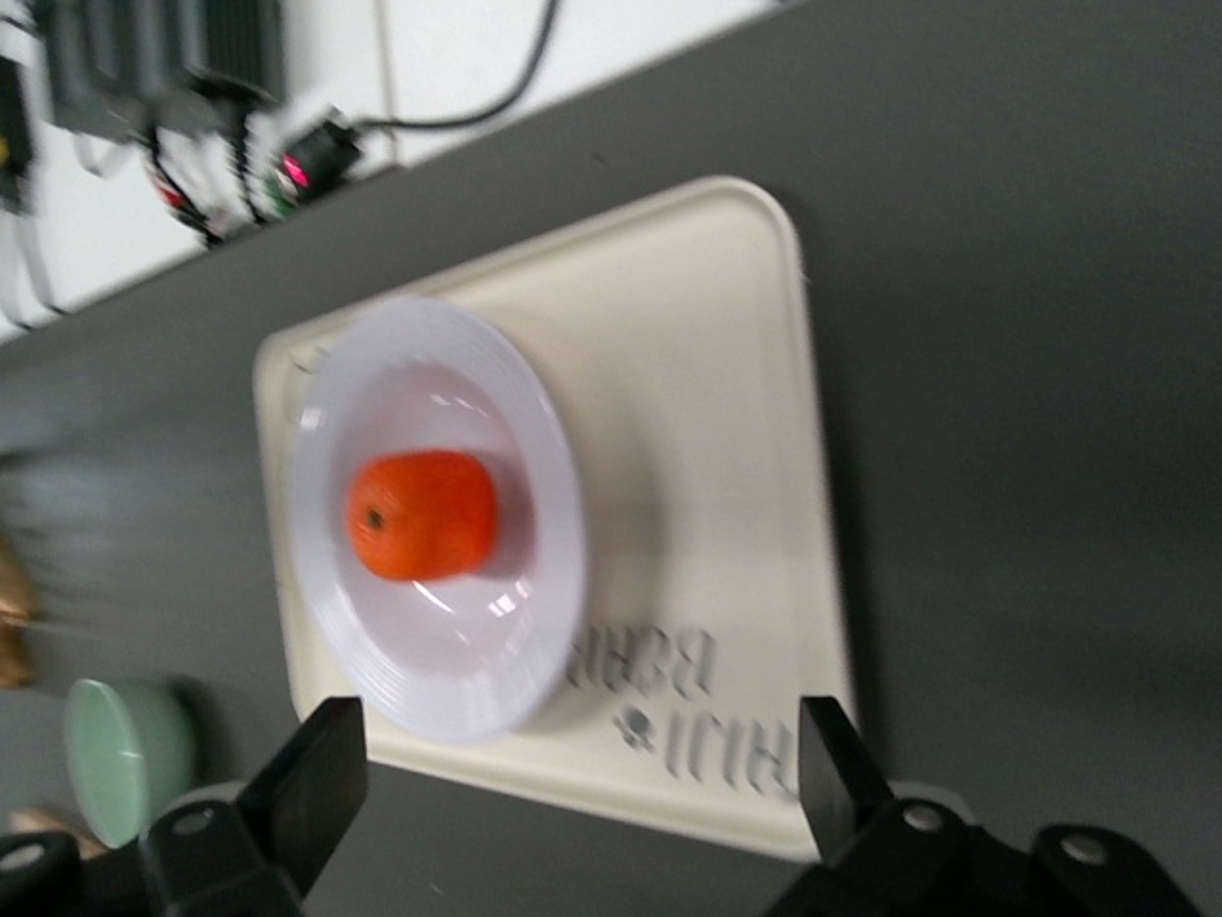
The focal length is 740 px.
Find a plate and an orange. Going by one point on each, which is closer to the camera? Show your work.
Plate: at (455, 658), depth ≈ 40.9 cm
Orange: at (422, 507), depth ≈ 34.3 cm
Compare the depths: 34.3 < 40.9
Closer: orange
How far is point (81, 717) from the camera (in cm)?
62.1
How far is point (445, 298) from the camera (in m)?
0.392
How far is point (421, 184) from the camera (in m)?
0.404
